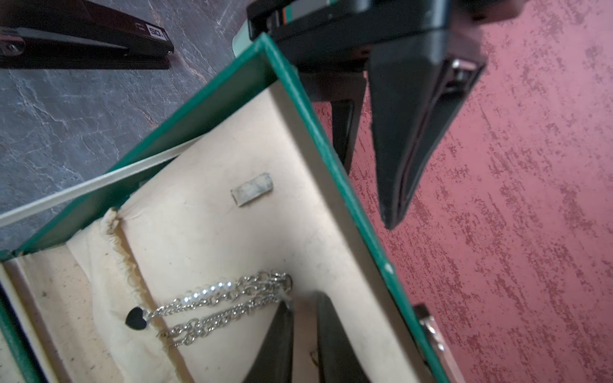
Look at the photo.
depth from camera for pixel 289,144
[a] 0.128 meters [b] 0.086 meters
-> b
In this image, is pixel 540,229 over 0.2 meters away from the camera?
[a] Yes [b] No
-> a
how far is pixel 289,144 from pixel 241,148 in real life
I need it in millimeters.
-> 22 millimeters.
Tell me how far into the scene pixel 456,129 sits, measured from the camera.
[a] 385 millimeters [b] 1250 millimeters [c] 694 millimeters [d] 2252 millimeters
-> a
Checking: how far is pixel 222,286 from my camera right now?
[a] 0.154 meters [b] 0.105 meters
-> b
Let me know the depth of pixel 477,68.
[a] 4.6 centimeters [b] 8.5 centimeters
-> b
